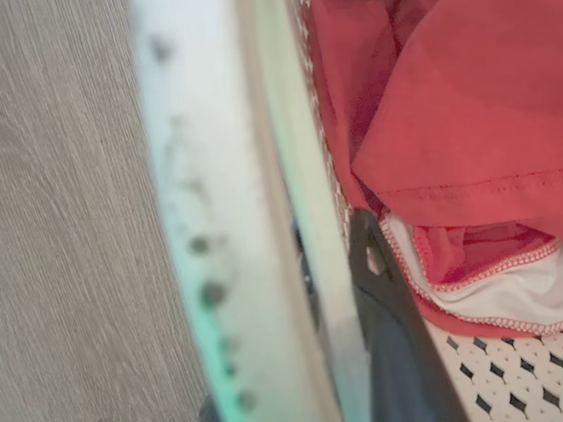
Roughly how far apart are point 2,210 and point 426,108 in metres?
0.395

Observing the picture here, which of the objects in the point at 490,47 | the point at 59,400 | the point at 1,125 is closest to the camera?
the point at 490,47

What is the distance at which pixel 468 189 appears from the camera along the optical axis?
13.8 centimetres

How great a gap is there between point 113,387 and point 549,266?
40.2 centimetres

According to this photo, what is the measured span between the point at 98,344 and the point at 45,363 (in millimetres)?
53

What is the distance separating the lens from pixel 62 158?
38.9cm

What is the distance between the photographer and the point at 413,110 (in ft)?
0.434

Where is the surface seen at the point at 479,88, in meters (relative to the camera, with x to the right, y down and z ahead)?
(0.063, -0.039, 0.123)

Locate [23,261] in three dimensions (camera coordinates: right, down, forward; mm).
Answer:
(-226, 43, 409)

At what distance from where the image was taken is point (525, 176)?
5.23 inches

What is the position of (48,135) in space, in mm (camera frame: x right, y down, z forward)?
(-199, -67, 385)

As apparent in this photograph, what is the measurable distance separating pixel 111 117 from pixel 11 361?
0.801 ft

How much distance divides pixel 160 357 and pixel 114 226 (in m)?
0.128

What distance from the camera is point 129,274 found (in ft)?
1.331

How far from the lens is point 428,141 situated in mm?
135

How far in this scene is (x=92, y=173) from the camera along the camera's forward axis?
0.390 meters

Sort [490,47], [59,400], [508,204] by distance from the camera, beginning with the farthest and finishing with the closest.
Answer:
[59,400]
[508,204]
[490,47]

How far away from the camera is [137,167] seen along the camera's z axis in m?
0.385

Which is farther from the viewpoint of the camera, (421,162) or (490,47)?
(421,162)

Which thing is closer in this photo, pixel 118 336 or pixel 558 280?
pixel 558 280

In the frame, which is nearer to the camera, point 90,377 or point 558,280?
point 558,280

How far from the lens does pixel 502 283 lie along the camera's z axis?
0.155 metres
